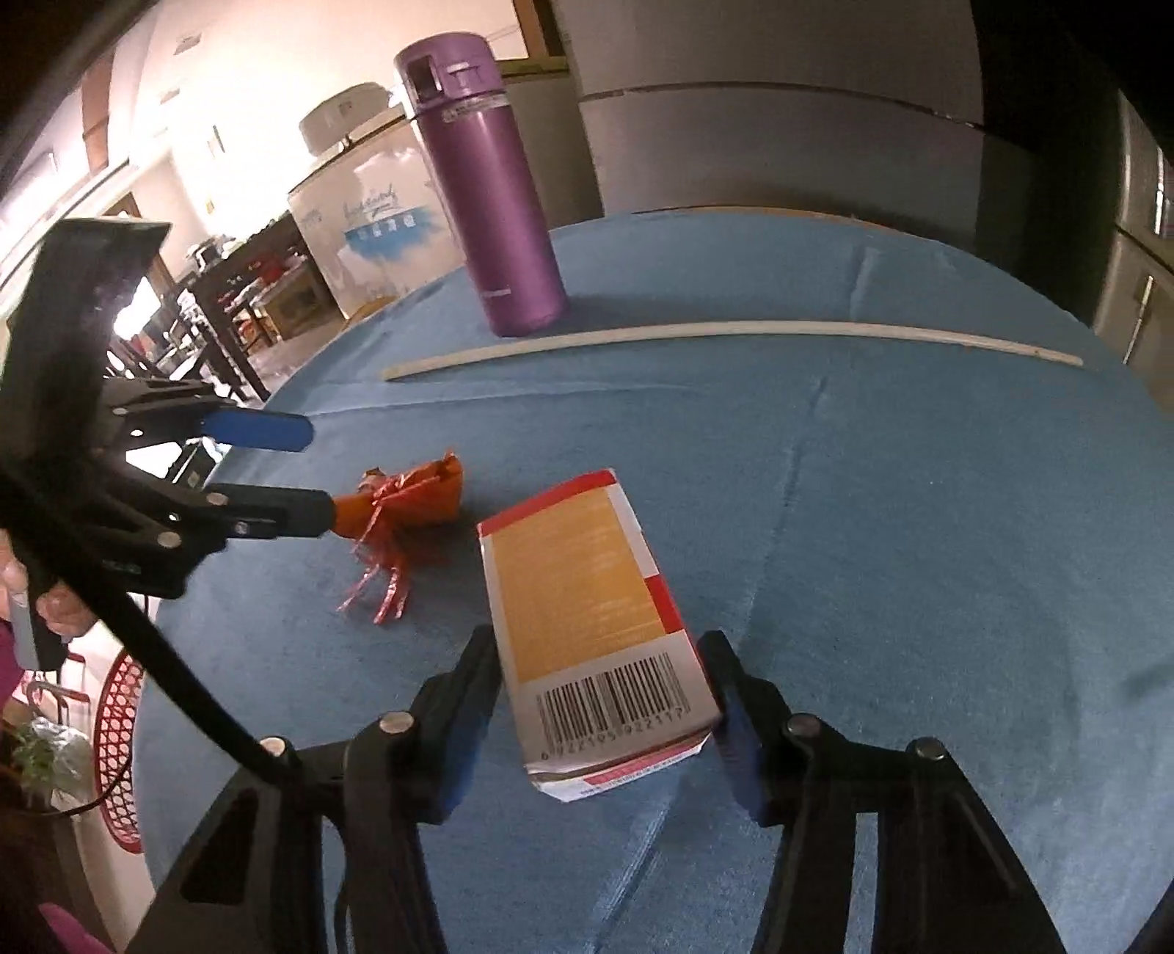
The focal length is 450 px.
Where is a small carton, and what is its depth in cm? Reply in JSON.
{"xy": [605, 677], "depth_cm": 9.8}
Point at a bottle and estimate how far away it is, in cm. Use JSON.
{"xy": [486, 173], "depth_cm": 20.8}
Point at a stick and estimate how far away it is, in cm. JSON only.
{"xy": [706, 329], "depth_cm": 25.0}
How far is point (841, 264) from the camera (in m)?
0.294
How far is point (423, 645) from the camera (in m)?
0.164
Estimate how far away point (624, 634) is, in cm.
10.3
